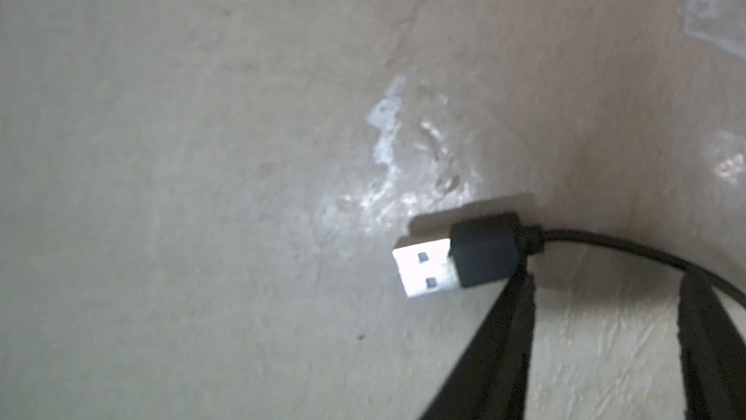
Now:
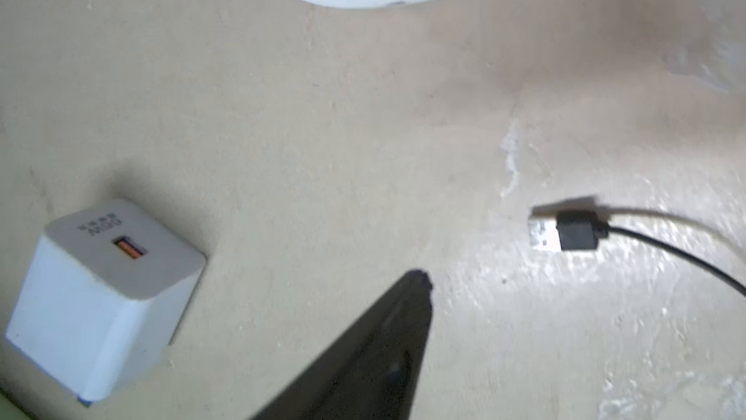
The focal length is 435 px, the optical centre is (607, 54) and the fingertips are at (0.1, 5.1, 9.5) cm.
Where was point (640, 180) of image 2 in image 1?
[610, 196]
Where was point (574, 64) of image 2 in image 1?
out of view
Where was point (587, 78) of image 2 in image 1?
[541, 20]
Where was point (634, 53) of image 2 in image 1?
out of view
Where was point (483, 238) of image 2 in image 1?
[325, 270]
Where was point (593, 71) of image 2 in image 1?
[555, 7]
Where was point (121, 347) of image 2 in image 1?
out of view
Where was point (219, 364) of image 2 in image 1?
out of view
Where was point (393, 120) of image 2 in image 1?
[140, 49]
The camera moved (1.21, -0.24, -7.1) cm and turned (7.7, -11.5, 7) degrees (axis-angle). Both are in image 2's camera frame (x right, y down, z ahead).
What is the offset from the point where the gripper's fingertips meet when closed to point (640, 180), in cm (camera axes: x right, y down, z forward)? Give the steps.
Match in image 1: (610, 196)
Lens distortion: small
Without the rotation = (610, 196) rotated by (-7.7, 11.5, -7) degrees = (724, 262)
Disparity in x = 724 − 640 = 84 px
Pixels from centre = 724 − 607 = 117 px
Depth = (focal length × move right − pixels from centre × move ahead) / disparity = (435 × 1.21 − 117 × (-7.1)) / 84 = (526.35 − (-830.7)) / 84 = 1357.05 / 84 = 16.2 cm
Right of the camera ≈ 1.2 cm
Down from the camera ≈ 4.4 cm
From the fingertips = (right, down, depth) − fingertips = (1.2, 4.4, 16.2) − (0.1, 5.1, 9.5) = (1.1, -0.7, 6.7) cm
Would closing now pinch that exact spot? no
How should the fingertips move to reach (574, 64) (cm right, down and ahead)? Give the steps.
Match in image 1: out of view, so can't triangulate
Depth by eye ≈ 16.2 cm
Right of the camera = (x − centre x) × depth / focal length = (574 − 607) × 16.2 / 435 = -1.2 cm
Down from the camera = (y − centre y) × depth / focal length = (64 − 54) × 16.2 / 435 = 0.4 cm
From the fingertips = (right, down, depth) − fingertips = (-1.2, 0.4, 16.2) − (0.1, 5.1, 9.5) = (-1.3, -4.7, 6.7) cm
Would closing now pinch that exact spot? no
